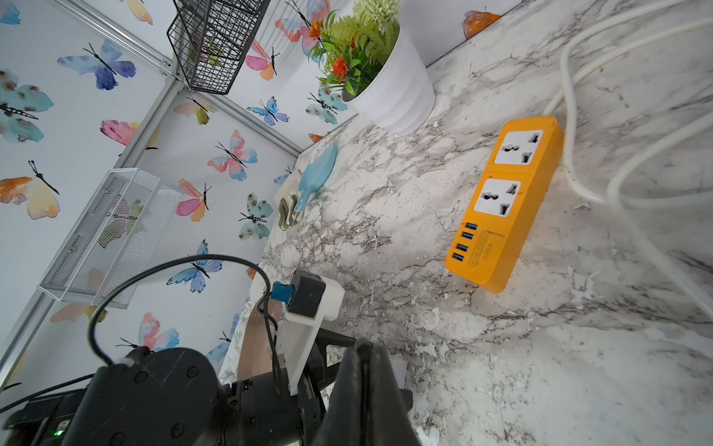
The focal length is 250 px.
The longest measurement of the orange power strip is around 15.5 centimetres.
